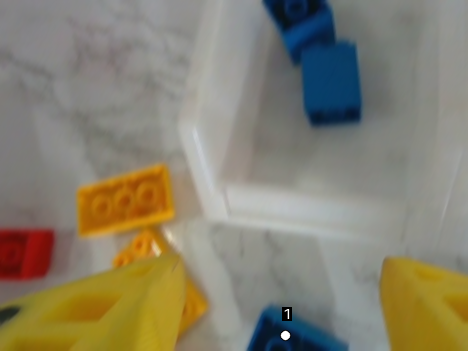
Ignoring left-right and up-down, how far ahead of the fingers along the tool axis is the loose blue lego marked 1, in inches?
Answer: about 2.1 in
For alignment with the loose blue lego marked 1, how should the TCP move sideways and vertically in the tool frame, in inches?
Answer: right by 0.1 in, down by 3.8 in
